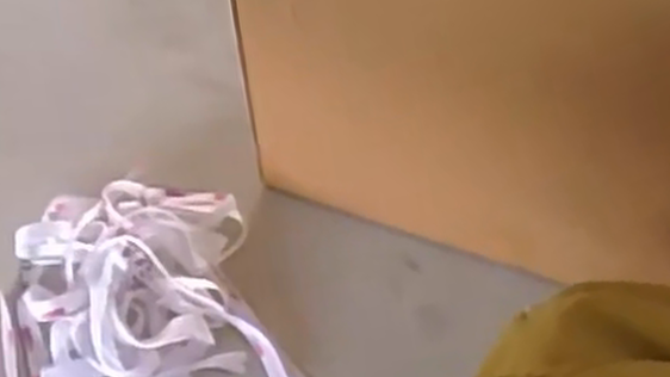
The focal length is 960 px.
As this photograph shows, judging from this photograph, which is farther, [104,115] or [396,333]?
[104,115]

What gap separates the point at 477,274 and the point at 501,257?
0.120ft

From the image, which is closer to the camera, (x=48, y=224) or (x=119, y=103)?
(x=48, y=224)

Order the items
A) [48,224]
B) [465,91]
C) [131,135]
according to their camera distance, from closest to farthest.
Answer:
1. [465,91]
2. [48,224]
3. [131,135]

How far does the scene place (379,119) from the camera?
1.02 meters

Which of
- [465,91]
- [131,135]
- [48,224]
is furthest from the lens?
[131,135]

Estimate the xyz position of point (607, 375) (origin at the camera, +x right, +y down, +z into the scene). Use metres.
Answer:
(0.163, 0.112, 0.565)

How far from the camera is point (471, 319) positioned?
102.7cm

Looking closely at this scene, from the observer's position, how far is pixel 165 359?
39.61 inches

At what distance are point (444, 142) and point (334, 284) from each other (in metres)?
0.21

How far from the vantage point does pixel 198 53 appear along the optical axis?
127.8cm

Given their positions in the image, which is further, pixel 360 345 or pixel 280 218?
pixel 280 218

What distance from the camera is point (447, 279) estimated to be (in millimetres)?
1073

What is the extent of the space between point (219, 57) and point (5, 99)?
0.905 feet

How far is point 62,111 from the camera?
1251 millimetres

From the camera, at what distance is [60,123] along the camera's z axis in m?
1.25

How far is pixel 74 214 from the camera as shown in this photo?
1.12 meters

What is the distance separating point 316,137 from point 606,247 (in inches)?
13.37

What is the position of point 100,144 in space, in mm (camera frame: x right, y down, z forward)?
(-296, -55, 1241)

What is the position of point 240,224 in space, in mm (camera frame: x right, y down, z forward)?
(-109, 42, 1120)

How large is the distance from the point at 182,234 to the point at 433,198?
0.28m

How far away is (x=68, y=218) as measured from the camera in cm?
109.8

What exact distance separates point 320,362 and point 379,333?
72 mm
